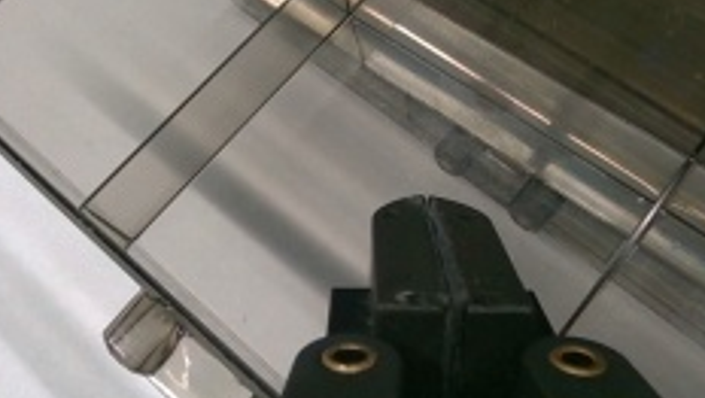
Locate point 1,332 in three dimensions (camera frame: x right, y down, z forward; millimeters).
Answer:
(-101, 38, 189)

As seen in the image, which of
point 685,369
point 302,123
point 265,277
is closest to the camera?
point 685,369

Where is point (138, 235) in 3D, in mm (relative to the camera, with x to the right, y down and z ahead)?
(-64, 11, 198)

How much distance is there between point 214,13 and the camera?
9.15 inches

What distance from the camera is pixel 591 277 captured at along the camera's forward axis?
0.585 ft

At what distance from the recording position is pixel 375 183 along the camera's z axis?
0.20 meters

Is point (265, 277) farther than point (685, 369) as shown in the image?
Yes

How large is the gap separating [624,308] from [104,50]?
0.614 ft

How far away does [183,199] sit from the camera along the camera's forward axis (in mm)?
202

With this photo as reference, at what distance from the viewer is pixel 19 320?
0.624 feet

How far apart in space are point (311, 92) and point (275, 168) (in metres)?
0.03

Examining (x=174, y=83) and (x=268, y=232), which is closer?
(x=268, y=232)

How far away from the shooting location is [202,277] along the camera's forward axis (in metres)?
0.19

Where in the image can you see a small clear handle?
(171,363)

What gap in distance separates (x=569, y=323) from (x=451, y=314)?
0.11 meters

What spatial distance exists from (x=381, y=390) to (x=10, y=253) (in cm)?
17.2

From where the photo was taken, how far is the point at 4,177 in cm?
21.2

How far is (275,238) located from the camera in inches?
7.59
